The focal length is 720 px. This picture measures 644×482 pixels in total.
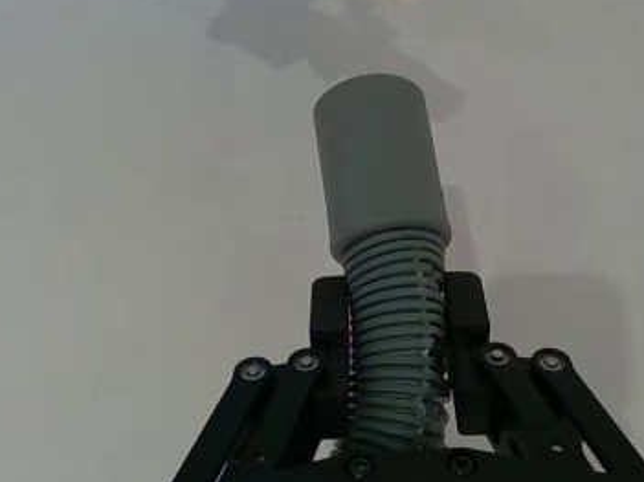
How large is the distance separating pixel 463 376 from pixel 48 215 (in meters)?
0.238

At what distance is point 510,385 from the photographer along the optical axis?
14.4 cm

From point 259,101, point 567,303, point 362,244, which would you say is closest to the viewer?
point 362,244

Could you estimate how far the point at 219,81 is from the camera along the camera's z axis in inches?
14.31

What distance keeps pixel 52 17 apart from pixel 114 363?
238 mm

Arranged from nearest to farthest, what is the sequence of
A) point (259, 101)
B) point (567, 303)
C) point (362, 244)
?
point (362, 244)
point (567, 303)
point (259, 101)

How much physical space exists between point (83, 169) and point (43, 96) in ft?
0.213

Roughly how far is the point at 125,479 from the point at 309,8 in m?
0.254

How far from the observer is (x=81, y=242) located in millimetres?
318

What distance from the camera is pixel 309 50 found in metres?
0.365

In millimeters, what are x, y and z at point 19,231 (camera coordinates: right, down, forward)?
(-134, -4, 328)

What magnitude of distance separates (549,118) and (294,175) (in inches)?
4.55

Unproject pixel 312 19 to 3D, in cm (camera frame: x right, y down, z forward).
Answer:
(-0.5, -11.8, 38.0)

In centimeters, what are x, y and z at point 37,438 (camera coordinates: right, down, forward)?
(-10.2, 7.1, 26.7)

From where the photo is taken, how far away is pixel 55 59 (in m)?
0.397

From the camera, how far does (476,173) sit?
30.2 centimetres

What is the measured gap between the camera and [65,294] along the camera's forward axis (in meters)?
0.303

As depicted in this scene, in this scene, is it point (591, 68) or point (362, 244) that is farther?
point (591, 68)

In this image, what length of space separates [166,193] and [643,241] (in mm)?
202

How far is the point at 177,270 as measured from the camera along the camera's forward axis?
0.300 metres

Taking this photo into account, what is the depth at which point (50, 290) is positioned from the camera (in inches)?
12.05

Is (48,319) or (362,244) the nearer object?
(362,244)

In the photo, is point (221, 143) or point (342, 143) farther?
point (221, 143)
